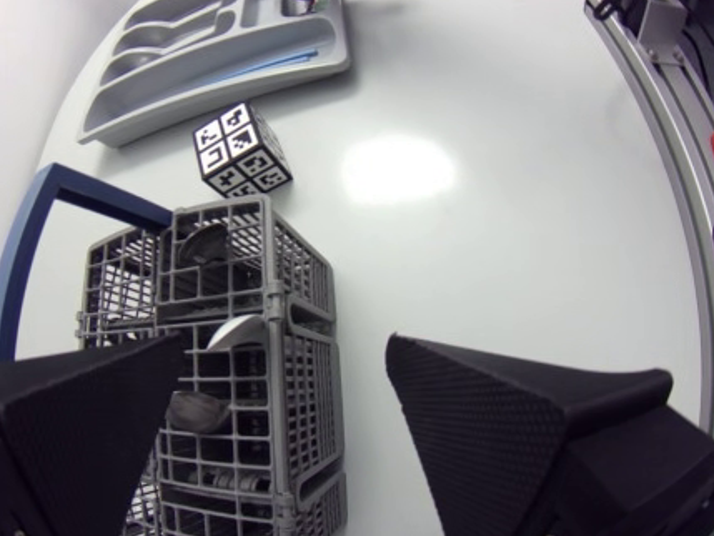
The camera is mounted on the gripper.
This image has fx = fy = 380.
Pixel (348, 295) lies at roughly 29.1 cm from the camera.
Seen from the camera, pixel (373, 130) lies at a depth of 32.3 cm.
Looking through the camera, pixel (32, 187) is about 11.7 cm away.
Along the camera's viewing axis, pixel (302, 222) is 31.7 cm out.
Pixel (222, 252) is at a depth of 18.7 cm.
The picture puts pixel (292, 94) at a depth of 35.9 cm.
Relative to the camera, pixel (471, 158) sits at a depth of 29.4 cm.
